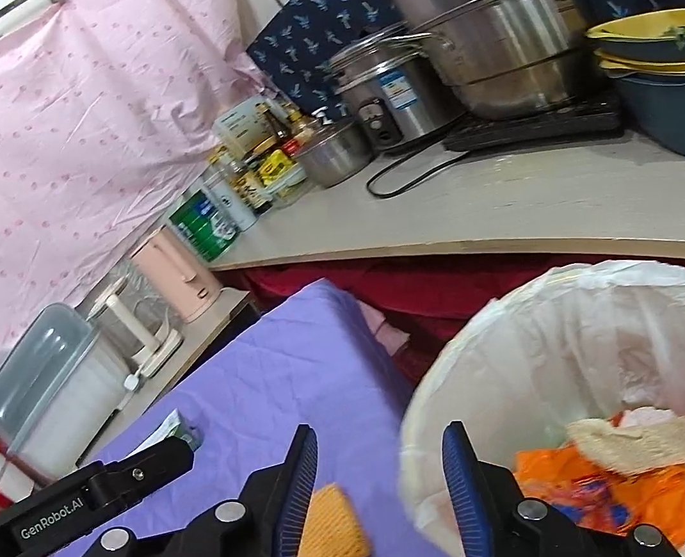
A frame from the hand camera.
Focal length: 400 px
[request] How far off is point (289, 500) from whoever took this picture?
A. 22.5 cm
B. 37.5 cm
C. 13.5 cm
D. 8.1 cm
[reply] D
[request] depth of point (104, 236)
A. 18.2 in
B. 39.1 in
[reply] B
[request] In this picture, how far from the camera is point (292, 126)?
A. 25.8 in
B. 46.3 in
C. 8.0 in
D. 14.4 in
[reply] B
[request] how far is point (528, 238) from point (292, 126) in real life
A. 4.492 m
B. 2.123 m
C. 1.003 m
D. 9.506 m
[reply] C
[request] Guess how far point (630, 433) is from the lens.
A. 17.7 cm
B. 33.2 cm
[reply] A
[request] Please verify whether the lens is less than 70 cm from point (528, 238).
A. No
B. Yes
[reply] B
